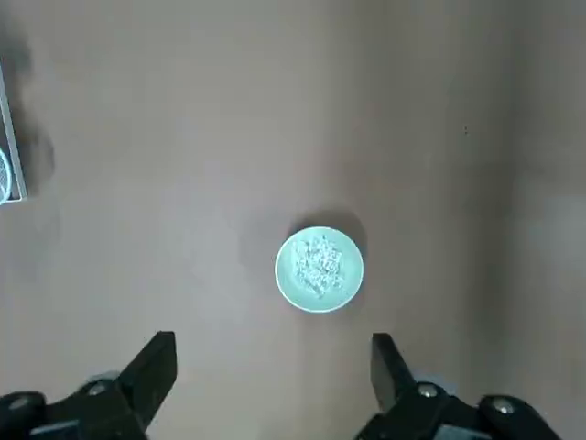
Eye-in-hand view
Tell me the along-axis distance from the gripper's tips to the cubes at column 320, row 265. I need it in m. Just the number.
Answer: 0.416
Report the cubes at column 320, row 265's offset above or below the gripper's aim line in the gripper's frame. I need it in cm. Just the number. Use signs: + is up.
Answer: -6.7
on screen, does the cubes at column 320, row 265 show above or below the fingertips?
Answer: above
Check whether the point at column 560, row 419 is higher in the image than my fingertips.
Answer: no
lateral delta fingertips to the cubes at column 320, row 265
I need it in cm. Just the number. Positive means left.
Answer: -4.2
